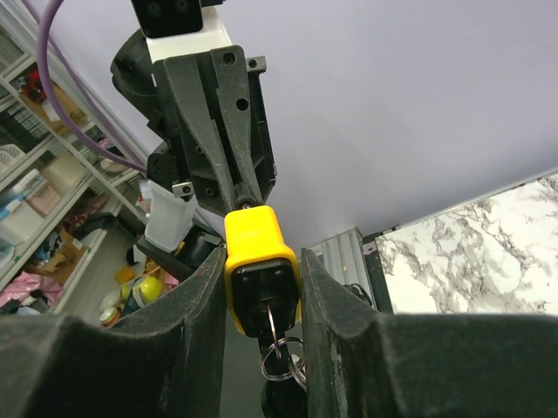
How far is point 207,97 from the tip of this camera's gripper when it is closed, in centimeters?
12.5

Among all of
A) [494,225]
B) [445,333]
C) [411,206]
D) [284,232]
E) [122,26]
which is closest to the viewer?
[445,333]

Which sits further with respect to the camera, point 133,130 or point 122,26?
point 133,130

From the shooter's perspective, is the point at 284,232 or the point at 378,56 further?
the point at 284,232

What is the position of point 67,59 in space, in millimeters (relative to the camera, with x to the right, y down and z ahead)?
(-367, -260, 581)

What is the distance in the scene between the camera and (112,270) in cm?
266.4

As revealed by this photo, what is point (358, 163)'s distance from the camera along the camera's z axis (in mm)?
706

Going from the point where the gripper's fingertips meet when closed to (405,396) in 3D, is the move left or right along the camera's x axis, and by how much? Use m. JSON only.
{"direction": "right", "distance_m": 0.019}

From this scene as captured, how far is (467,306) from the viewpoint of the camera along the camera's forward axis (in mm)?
559

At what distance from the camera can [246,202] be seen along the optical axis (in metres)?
0.180

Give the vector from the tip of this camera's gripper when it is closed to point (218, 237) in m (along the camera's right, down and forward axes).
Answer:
(-0.103, 0.026, 0.444)

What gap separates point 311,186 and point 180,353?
684 mm

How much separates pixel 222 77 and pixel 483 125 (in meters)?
0.607

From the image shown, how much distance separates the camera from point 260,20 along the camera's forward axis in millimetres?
546

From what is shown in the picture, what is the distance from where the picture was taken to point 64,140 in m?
2.133

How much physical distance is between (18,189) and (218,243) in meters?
1.904

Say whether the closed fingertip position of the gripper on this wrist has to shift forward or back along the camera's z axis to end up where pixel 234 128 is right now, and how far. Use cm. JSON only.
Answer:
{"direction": "forward", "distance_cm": 6.0}

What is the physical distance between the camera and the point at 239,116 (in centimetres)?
21.3

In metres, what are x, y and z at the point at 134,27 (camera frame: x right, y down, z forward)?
(-0.240, -0.300, 0.554)

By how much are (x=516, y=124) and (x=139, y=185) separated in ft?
7.606

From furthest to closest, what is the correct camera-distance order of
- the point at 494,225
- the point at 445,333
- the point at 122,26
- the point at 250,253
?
1. the point at 494,225
2. the point at 122,26
3. the point at 250,253
4. the point at 445,333

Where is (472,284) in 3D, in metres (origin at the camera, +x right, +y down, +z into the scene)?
(0.327, 0.126, 0.580)

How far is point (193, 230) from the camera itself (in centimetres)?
55.8

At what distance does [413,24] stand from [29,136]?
243.9 centimetres

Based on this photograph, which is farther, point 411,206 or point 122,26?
point 411,206

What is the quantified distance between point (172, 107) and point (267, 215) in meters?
0.128

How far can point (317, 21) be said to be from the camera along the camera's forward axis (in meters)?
0.545
